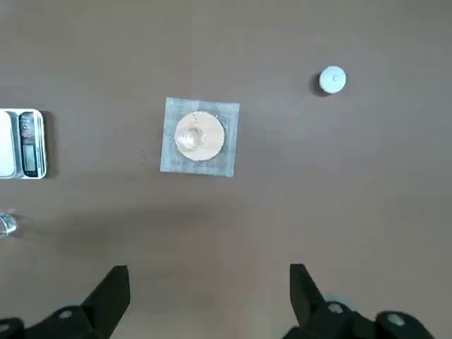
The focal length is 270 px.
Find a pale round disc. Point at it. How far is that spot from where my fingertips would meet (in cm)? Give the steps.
Where the fingertips would meet: at (211, 266), depth ≈ 15.6 cm
Pale round disc: at (200, 132), depth ≈ 45.9 cm
Ahead = object depth - fingertip depth = 45.9 - 15.6 = 30.3 cm
Right of the fingertips ≈ -3.6 cm
Down from the fingertips ≈ -11.9 cm
Straight-line distance = √(ahead² + right² + down²) = √(30.3² + (-3.6)² + (-11.9)²) = 32.8 cm
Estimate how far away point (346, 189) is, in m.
0.592
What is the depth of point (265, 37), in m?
0.560
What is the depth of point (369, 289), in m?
0.617
